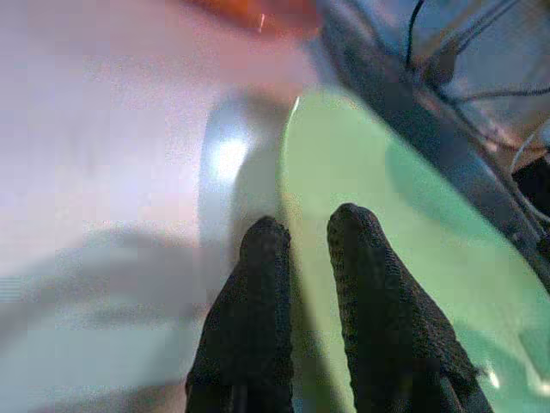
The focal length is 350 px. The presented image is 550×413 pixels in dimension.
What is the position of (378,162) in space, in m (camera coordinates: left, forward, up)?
(-0.062, 0.214, 0.029)

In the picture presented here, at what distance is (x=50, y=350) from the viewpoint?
0.08 m

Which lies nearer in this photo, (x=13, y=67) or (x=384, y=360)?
(x=384, y=360)

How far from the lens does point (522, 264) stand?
0.821 ft

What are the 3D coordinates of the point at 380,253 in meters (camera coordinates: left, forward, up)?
(-0.023, 0.078, -0.010)

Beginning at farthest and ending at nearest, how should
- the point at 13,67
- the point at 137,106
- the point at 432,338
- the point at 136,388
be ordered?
the point at 137,106
the point at 13,67
the point at 136,388
the point at 432,338

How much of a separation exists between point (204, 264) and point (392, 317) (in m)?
0.07

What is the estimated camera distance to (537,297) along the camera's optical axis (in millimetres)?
236

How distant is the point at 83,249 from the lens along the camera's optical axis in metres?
0.09

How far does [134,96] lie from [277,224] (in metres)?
0.08

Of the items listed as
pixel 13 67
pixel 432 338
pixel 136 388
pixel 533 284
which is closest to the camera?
pixel 432 338

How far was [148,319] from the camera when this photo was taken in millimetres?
95

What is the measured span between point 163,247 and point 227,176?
46 millimetres

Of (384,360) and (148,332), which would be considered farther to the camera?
(148,332)

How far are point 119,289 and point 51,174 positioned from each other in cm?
3.9

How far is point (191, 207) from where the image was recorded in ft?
0.41

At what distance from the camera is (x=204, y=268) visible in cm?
11.5

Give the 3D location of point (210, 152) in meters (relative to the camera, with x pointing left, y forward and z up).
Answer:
(0.028, 0.146, 0.024)

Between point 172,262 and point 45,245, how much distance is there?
0.03 m

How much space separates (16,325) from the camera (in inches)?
3.04

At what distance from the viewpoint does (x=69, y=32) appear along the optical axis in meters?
0.13

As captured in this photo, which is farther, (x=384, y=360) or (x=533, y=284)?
(x=533, y=284)
